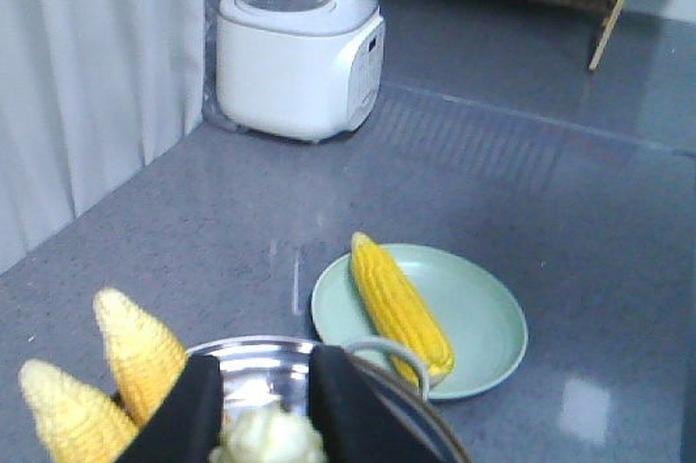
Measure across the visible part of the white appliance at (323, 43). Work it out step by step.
True size ≈ 22.7 cm
Endpoints: (217, 43), (382, 43)
Apparent size = 382 - 217 = 165 px
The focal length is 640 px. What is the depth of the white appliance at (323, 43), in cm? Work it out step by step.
Depth = focal length · true size / apparent size = 640 · 22.7 / 165 = 88.0 cm
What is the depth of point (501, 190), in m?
0.834
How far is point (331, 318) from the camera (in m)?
0.629
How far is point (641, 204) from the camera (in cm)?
81.3
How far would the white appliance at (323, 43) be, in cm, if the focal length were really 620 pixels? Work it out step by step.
Depth = focal length · true size / apparent size = 620 · 22.7 / 165 = 85.3 cm
